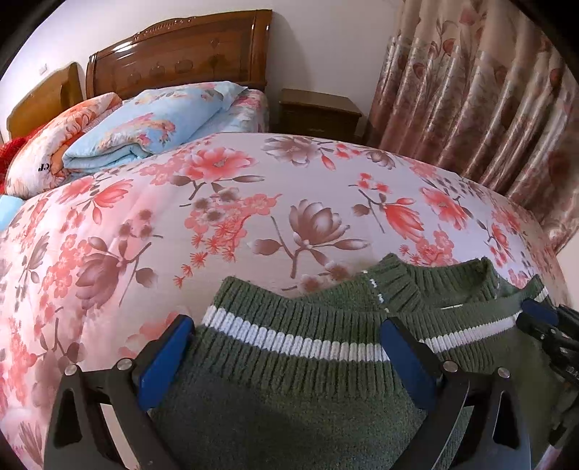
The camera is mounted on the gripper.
How far apart are the nightstand @ (318, 112) and pixel (405, 366) in real space, point to point?
around 1287 millimeters
How much is the distance from the dark green knitted sweater @ (290, 391) to the flowered bedspread @ (224, 224)?
around 134 millimeters
Let me know the depth of the nightstand @ (318, 112).
around 1056 millimeters
Can you tell me whether pixel (405, 366) or the neck collar @ (434, 286) is closer to the camera?
pixel (405, 366)
